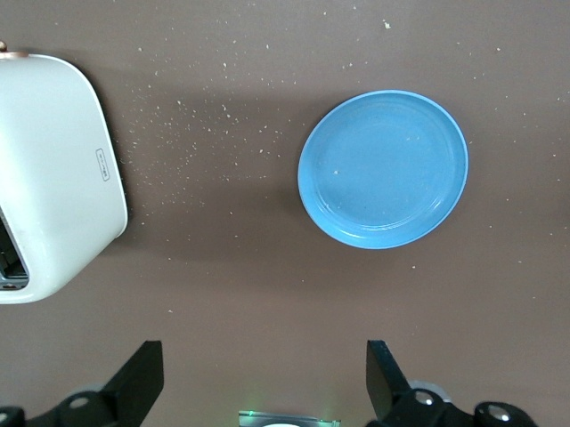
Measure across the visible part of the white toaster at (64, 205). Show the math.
Actual span ≈ 24.2 cm
Opposite edges: (64, 60), (64, 286)
Span in pixels = 286 - 60 = 226 px
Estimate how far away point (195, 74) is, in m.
0.389
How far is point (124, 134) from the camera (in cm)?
42.4
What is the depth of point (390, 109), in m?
0.387
